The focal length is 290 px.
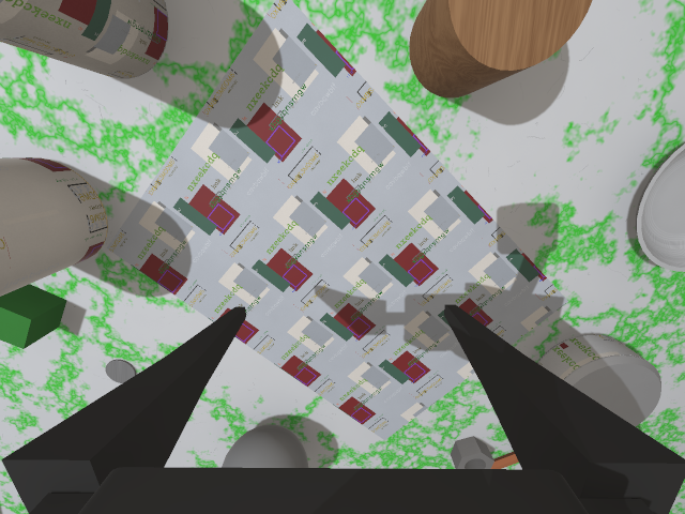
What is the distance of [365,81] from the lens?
18.3 cm

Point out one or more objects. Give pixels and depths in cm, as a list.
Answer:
- block [29, 315]: 20.8 cm
- nut [471, 451]: 27.6 cm
- cylinder [487, 40]: 11.8 cm
- coin [120, 371]: 25.5 cm
- can [607, 375]: 22.0 cm

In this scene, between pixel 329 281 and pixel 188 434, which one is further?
pixel 188 434

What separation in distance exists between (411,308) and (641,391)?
7.31 inches

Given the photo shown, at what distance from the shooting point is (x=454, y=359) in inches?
10.08

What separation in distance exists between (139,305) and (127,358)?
0.184 feet

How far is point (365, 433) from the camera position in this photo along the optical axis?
28.6 cm

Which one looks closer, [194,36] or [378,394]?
[194,36]

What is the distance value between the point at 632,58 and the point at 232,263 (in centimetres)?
29.5

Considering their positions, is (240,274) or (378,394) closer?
(240,274)

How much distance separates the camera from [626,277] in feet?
0.757

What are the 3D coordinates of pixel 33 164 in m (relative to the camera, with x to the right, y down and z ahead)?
(-0.187, -0.056, 0.177)

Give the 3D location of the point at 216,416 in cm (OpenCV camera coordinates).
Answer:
(-11.9, 15.1, 27.6)

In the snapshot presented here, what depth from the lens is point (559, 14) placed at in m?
0.116

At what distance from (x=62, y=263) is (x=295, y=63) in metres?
0.193

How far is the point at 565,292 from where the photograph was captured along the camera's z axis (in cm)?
23.5

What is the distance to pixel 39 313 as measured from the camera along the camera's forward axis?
21.3cm

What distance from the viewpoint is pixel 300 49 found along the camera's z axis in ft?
0.579
